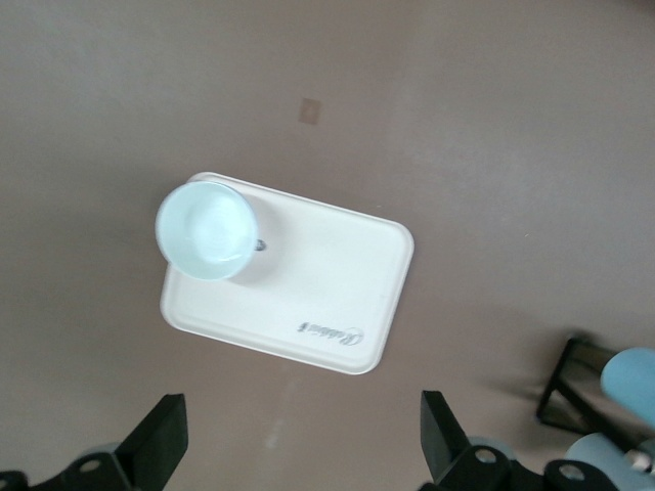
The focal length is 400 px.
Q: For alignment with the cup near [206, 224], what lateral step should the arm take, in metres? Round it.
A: 0.15 metres left to line up with the cup near [206, 224].
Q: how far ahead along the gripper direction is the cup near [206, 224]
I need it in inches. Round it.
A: The cup near [206, 224]: 14 inches.
